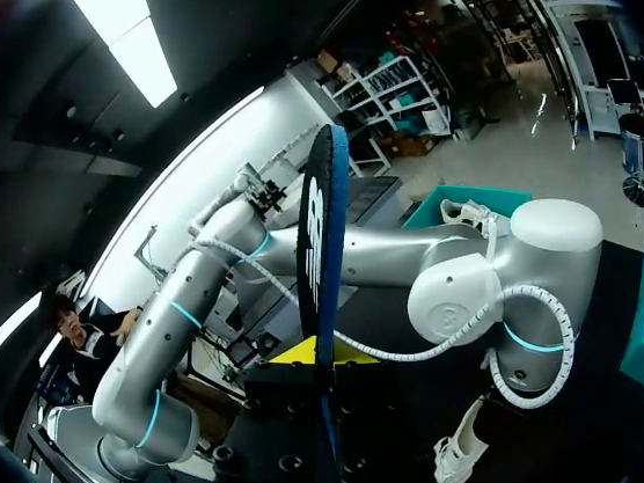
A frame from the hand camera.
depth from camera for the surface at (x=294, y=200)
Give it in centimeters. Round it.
201 centimetres
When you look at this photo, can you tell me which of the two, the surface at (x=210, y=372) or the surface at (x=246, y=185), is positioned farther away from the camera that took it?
the surface at (x=210, y=372)
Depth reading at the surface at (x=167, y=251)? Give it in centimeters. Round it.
402 centimetres
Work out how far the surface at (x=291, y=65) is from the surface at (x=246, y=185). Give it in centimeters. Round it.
409 centimetres
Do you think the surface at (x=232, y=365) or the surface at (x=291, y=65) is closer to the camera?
the surface at (x=232, y=365)
